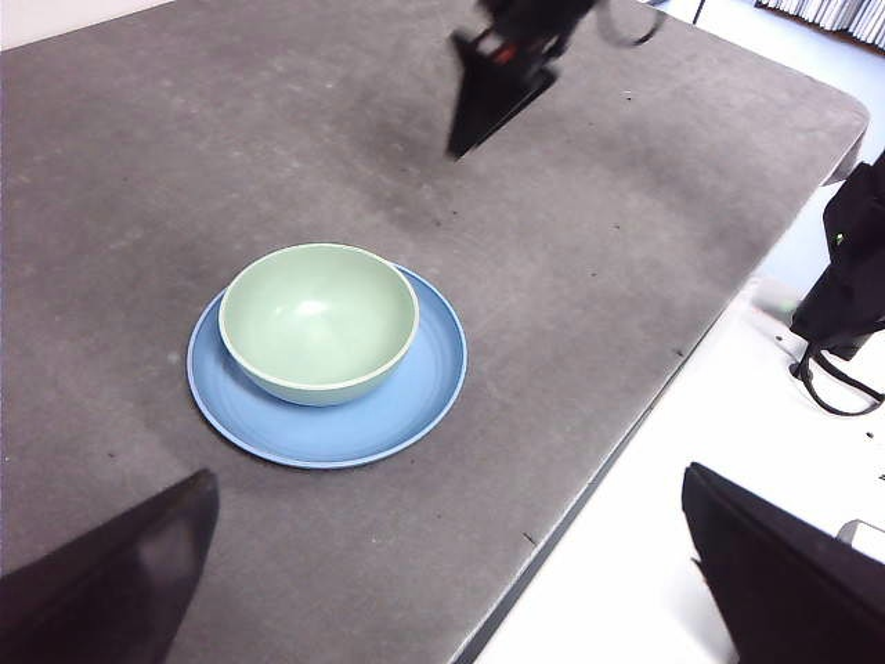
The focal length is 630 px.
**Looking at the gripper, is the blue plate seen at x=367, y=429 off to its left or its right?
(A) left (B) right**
A

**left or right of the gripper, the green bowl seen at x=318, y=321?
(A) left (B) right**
A

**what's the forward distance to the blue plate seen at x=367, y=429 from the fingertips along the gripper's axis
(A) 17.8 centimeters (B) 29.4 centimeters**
B

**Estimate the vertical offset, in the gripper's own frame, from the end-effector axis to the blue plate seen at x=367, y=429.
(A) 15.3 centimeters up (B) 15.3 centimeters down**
B

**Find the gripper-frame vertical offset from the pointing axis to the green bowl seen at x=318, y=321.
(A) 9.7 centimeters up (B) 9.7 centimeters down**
B

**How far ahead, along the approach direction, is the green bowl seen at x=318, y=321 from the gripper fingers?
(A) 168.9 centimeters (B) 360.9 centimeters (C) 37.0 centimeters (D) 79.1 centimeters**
C

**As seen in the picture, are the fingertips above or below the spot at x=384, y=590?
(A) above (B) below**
A

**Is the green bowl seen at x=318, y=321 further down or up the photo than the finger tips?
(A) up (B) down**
A

